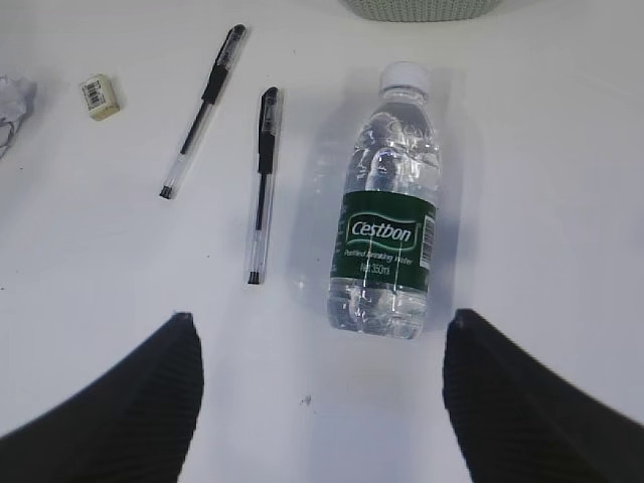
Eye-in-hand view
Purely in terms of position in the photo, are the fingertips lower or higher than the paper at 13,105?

lower

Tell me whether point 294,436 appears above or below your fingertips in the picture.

below

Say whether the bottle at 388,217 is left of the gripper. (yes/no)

no

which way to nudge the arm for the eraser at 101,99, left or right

left

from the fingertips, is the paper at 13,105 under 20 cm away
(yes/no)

no

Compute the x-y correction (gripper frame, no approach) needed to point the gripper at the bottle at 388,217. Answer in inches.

right: 1.7, down: 1.6

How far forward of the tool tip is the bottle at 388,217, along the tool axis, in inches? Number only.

6.3

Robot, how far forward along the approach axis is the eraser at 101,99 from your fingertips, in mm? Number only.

308

